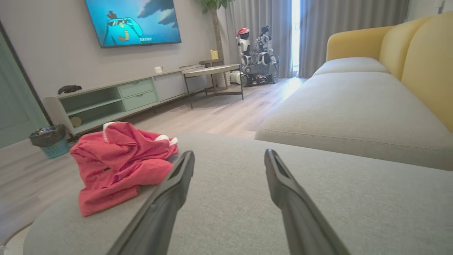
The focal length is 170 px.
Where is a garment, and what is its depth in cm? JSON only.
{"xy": [120, 154], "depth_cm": 33.6}
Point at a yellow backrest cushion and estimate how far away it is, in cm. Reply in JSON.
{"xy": [419, 73], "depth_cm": 80.1}
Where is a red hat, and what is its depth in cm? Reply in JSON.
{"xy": [244, 30], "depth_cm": 338.4}
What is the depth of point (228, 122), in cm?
169.2
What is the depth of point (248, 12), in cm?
340.3
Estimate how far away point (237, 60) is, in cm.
380.6
